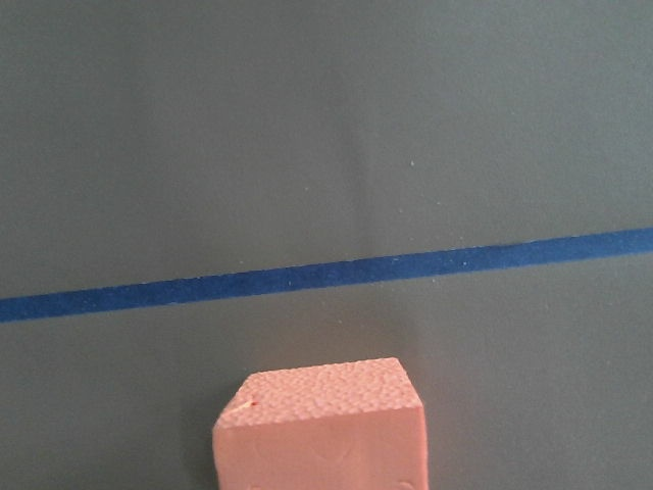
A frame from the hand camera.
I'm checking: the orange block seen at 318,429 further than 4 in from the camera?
Yes
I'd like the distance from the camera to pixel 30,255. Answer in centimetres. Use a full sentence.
Pixel 30,255 is at a depth of 19.3 cm.
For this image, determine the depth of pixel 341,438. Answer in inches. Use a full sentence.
In this image, the depth of pixel 341,438 is roughly 5.0 in.
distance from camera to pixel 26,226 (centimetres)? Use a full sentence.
Pixel 26,226 is at a depth of 19.3 cm.
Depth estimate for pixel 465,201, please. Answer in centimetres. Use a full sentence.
Pixel 465,201 lies at roughly 18.8 cm from the camera.
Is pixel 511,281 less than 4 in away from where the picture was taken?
No
